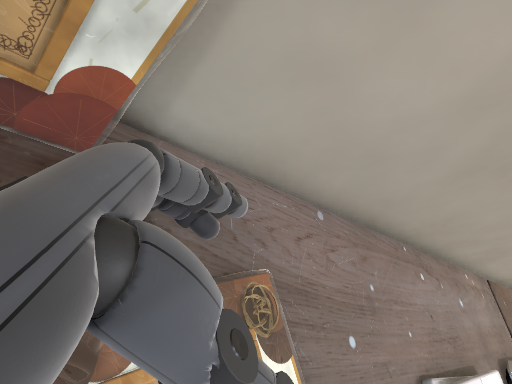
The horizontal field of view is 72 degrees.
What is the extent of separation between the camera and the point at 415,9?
211 mm

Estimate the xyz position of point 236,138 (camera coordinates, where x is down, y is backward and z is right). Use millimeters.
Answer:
(-46, -300, -17)

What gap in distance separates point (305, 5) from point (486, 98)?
18.7 cm

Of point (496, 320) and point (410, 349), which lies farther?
point (496, 320)

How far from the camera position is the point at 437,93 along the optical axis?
0.911ft

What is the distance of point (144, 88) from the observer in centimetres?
24.2

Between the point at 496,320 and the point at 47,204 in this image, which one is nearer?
the point at 47,204

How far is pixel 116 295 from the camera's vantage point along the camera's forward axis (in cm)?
8.0

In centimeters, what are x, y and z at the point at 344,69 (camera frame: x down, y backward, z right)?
(-8.6, -24.6, 6.2)

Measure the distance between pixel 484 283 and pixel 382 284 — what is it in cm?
57.6

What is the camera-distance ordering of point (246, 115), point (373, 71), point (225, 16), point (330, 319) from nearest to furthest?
point (225, 16) → point (373, 71) → point (246, 115) → point (330, 319)

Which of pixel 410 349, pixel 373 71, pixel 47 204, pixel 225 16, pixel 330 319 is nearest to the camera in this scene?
pixel 47 204

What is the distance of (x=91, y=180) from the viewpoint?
8.9 centimetres

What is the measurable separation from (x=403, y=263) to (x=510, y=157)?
0.229 metres

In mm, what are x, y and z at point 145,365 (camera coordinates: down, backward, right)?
(44, -89, -28)

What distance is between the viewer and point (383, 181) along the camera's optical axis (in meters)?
0.394

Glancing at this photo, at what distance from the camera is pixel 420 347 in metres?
0.463

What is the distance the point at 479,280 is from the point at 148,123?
0.885 metres

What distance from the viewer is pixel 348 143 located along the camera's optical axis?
1.062ft

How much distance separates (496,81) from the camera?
0.273 meters

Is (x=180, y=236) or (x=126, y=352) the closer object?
(x=126, y=352)

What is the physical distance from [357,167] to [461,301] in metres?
0.486

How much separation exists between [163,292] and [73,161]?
0.045 metres
